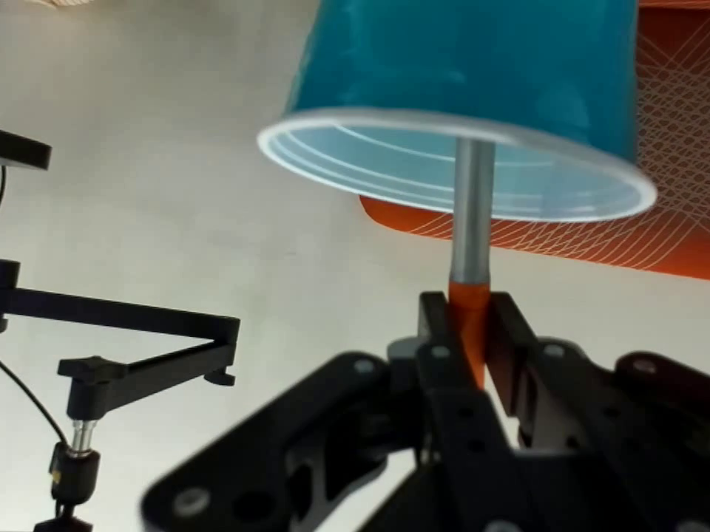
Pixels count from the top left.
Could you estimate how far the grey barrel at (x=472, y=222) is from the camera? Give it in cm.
The depth is 15.8cm.
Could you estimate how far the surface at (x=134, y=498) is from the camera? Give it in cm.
The depth is 108.5cm.
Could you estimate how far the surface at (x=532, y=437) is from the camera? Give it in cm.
The depth is 12.6cm.
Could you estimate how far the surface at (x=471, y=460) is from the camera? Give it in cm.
The depth is 8.5cm.
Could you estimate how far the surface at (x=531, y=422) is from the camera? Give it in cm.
The depth is 12.6cm.
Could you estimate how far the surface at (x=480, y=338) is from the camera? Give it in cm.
The depth is 16.1cm.
